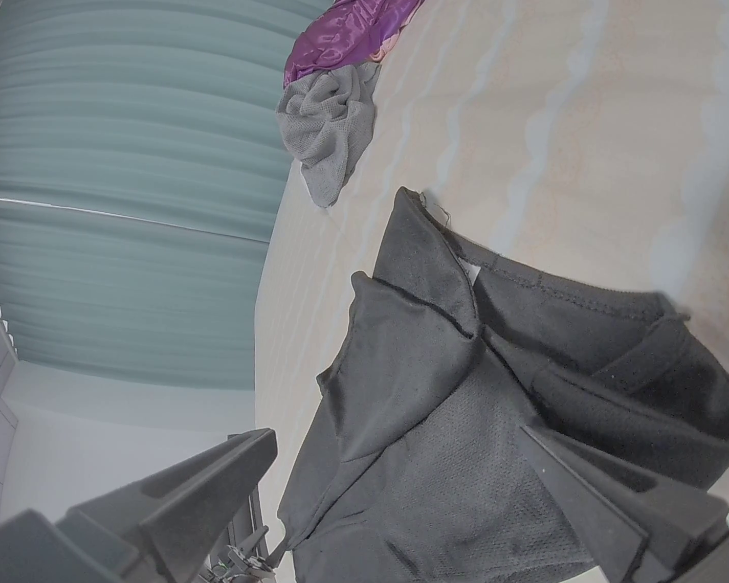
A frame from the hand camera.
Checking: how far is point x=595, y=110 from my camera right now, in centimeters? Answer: 7.7
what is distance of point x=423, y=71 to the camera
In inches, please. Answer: 8.6
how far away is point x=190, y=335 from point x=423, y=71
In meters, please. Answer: 2.254
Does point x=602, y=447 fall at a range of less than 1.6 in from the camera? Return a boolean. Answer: false
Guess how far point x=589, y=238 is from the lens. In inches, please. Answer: 3.2
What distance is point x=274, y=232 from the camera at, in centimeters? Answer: 123.8
